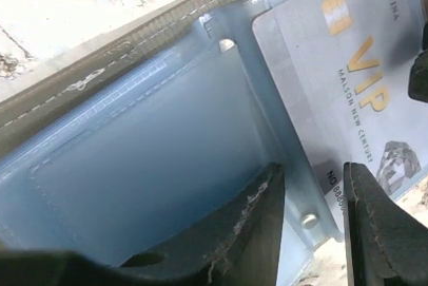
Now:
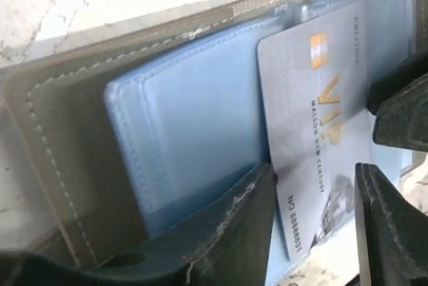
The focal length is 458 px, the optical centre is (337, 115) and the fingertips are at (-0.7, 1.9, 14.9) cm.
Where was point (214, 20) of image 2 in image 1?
[108, 60]
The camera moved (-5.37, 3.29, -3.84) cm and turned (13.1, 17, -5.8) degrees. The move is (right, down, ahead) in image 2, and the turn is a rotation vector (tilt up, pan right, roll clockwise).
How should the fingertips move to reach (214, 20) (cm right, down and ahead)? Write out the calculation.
Match in image 1: (108, 60)
Lens distortion: small
With the camera's turn undone = (108, 60) rotated by (-13.1, -17, 5.8) degrees = (-92, 129)
Disparity in x = -92 - 214 = -306 px
Pixels from centre = -92 - 337 = -429 px
Depth = (focal length * move right - pixels from centre * move ahead) / disparity = (458 * (-5.37) - (-429) * (-3.84)) / (-306) = (-2459.46 - 1647.36) / (-306) = -4106.82 / (-306) = 13.4 cm
Right of the camera = (x - centre x) * depth / focal length = (214 - 337) * 13.4 / 458 = -3.6 cm
Down from the camera = (y - centre y) * depth / focal length = (20 - 115) * 13.4 / 458 = -2.8 cm
Offset = (right, down, depth) - fingertips = (-3.6, -2.8, 13.4) - (-0.7, 1.9, 14.9) = (-2.9, -4.7, -1.5) cm
Would closing now pinch that exact spot? no
